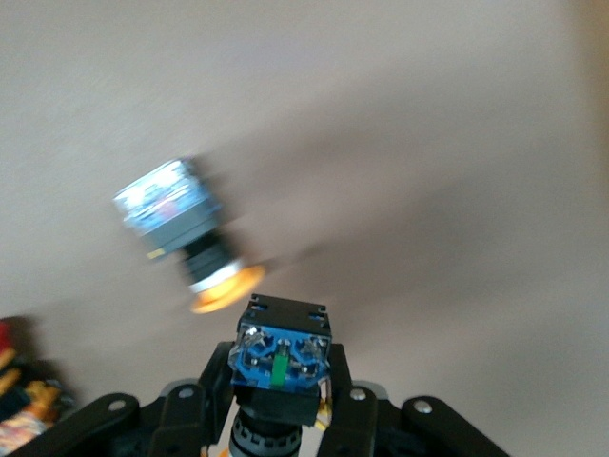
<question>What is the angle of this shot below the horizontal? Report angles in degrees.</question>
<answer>74°</answer>
